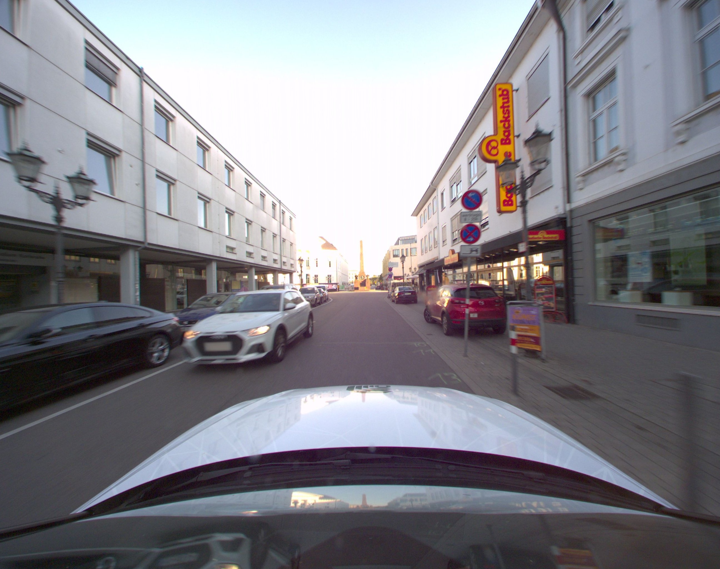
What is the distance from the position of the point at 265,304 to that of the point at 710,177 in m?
10.3

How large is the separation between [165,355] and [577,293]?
11.7m

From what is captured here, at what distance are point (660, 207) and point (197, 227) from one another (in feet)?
66.5

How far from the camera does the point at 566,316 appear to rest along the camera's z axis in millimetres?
9261

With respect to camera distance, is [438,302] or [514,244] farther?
[514,244]

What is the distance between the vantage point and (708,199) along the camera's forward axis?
5574 mm

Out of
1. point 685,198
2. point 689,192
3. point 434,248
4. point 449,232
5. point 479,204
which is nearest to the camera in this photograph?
point 479,204

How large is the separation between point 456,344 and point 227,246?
1884 centimetres

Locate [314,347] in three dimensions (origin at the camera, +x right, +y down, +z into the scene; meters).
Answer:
(-1.28, 1.61, 6.77)

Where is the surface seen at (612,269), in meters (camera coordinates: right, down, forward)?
(7.90, -0.41, 8.62)

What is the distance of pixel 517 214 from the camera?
1244 centimetres

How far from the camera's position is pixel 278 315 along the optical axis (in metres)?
5.80

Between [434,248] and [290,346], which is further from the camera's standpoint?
[434,248]

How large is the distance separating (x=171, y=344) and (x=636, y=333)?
11.3m

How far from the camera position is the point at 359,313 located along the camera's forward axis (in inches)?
571

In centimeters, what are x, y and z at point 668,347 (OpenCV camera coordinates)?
(651, 136, 577)

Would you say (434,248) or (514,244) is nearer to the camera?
(514,244)

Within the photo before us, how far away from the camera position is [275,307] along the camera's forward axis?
6323mm

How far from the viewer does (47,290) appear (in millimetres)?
11101

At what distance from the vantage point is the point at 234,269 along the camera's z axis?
25083 millimetres

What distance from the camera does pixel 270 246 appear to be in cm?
2832

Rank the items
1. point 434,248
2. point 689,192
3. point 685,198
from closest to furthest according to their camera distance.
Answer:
point 689,192 → point 685,198 → point 434,248

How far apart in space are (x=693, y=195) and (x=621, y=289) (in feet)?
8.61
